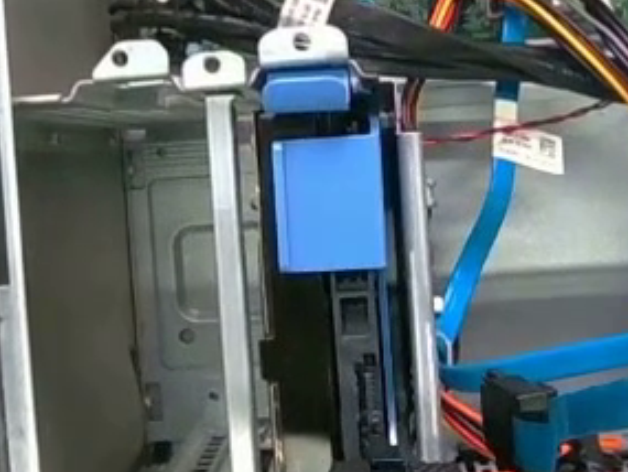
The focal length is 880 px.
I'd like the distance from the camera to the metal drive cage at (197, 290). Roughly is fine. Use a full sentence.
The depth of the metal drive cage at (197, 290) is 333 mm.
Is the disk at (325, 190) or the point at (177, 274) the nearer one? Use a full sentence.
In the comparison between the disk at (325, 190) and the point at (177, 274), the closer to the camera is the disk at (325, 190).
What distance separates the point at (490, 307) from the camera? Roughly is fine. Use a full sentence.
Seen from the camera, the point at (490, 307) lies at a depth of 331 mm.
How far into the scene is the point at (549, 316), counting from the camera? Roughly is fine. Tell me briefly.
The point at (549, 316) is at a depth of 330 mm.
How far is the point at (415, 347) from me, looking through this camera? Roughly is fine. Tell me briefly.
The point at (415, 347) is at a depth of 184 mm.
